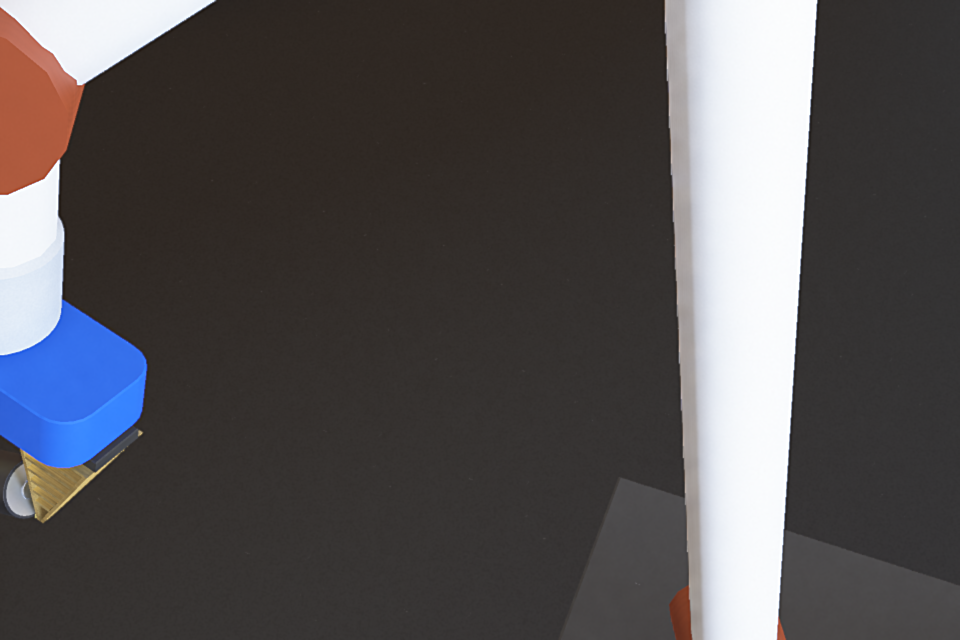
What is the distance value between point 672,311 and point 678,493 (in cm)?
43.2

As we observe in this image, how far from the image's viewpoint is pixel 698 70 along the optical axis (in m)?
0.363

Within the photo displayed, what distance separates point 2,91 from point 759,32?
8.85 inches

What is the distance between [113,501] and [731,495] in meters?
1.467

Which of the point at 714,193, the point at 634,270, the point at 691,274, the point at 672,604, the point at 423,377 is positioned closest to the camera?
the point at 714,193

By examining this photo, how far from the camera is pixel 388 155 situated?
2480 millimetres

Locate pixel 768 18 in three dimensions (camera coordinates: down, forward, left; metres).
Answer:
(-0.091, 0.344, -0.087)

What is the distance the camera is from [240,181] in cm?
239.3

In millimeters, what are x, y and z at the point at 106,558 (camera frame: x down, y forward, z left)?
(361, 1718, 565)

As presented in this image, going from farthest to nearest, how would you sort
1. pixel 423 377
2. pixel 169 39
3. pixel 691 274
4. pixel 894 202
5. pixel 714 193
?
pixel 169 39 > pixel 894 202 > pixel 423 377 > pixel 691 274 > pixel 714 193

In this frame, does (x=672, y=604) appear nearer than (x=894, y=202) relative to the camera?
Yes

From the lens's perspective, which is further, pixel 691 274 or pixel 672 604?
pixel 672 604

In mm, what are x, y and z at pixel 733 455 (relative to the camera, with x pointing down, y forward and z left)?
(59, 496, -111)

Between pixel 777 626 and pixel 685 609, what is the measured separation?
2.08 inches

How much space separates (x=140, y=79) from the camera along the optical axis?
2654 mm

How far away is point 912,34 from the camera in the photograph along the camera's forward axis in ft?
9.674

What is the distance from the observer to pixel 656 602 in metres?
0.821

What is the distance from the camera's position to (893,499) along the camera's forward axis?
1.859 m

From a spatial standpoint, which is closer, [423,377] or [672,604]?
[672,604]

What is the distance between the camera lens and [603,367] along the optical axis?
2.047m

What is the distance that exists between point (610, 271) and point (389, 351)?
482 millimetres

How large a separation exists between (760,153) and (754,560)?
0.820 feet

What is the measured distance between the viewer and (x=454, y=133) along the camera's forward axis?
2.549 meters
